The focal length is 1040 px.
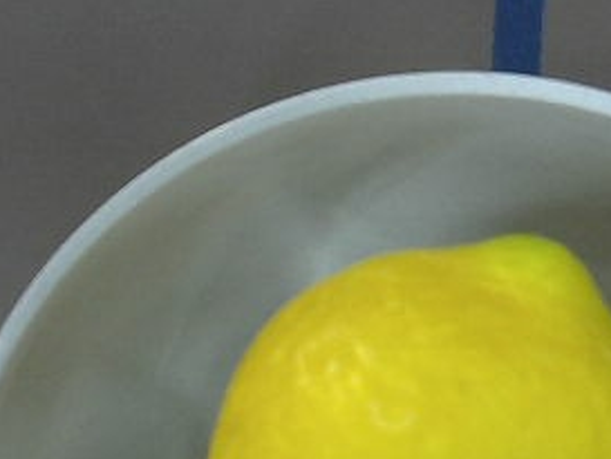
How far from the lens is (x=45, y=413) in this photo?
0.17m

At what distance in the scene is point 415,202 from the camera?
18.9 centimetres

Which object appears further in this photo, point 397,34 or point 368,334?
point 397,34

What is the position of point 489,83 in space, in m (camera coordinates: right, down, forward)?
(0.025, -0.020, 0.143)

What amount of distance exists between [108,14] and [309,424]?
0.380ft

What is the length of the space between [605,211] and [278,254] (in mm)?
59

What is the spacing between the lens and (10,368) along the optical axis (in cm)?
15.4

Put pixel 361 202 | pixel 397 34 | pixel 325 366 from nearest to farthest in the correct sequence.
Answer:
pixel 325 366 → pixel 361 202 → pixel 397 34

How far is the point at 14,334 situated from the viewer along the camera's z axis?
153 millimetres

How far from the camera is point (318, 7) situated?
0.711 ft

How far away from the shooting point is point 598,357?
0.15 metres

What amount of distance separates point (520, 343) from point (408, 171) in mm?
45

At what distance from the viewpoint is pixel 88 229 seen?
15.1 centimetres

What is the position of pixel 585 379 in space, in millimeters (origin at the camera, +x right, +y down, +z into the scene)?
(39, 21, 143)

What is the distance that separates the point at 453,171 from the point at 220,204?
0.04 metres

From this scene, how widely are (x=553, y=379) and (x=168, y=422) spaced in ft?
0.28

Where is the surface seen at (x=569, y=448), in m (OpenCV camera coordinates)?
(0.035, 0.029, 0.138)

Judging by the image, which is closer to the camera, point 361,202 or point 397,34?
point 361,202

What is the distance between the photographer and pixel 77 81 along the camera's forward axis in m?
0.22

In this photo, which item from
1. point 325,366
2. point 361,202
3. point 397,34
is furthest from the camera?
point 397,34

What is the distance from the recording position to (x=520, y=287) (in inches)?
6.02

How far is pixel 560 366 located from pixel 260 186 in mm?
57

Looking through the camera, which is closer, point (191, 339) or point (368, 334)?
point (368, 334)
